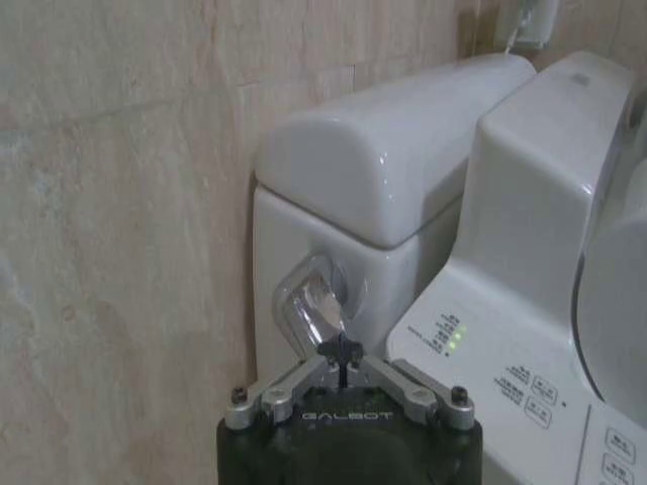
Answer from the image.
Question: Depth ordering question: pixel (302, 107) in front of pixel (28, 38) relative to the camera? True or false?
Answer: False.

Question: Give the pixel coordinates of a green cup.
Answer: Not in view.

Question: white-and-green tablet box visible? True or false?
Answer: False.

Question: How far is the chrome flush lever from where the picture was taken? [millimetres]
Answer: 222 millimeters.

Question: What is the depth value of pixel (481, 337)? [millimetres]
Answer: 176 millimeters.

